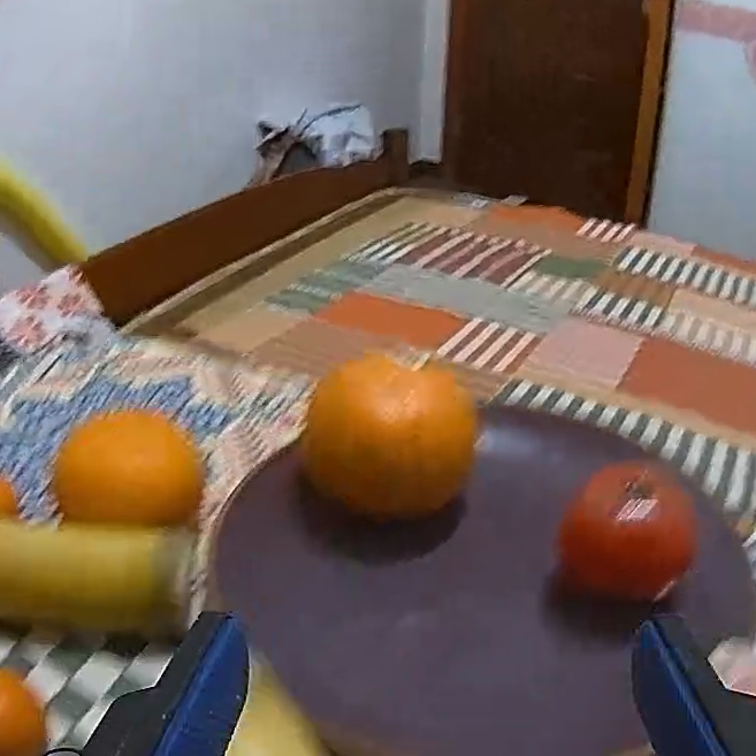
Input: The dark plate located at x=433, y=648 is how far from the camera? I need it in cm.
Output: Estimated at 22.6 cm.
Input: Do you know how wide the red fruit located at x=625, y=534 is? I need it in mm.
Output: 45 mm, roughly.
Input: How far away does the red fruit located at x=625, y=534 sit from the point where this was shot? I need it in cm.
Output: Looks like 22.1 cm.
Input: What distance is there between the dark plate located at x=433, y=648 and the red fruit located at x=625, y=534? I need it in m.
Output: They're about 0.072 m apart.
